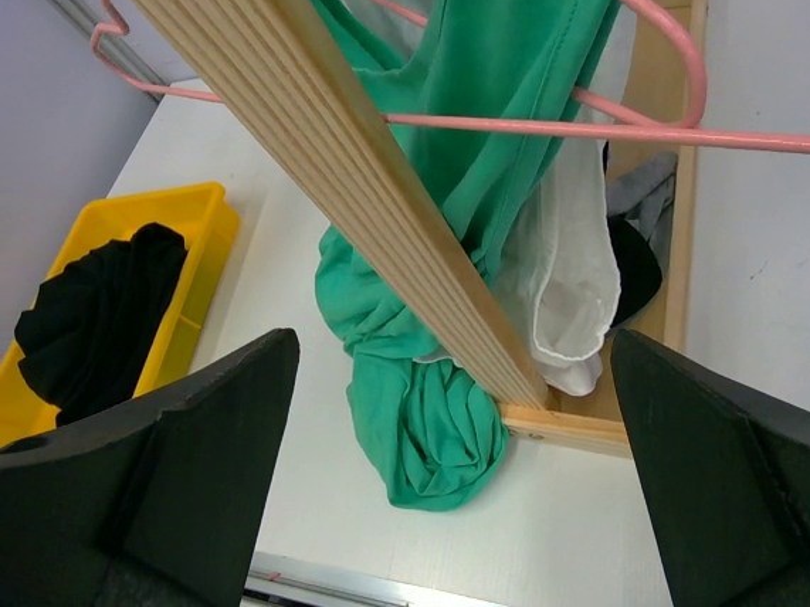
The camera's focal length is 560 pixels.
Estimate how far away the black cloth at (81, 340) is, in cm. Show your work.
True span ≈ 20.1 cm
Edges: (55, 406), (123, 239)
Span in the image = √((123 - 55)² + (406 - 239)²) = 180 px
Depth = focal length × true span / span in the image = 560 × 20.1 / 180 = 62.5 cm
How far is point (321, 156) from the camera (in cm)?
20.3
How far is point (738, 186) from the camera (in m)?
0.54
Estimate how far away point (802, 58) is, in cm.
59.3
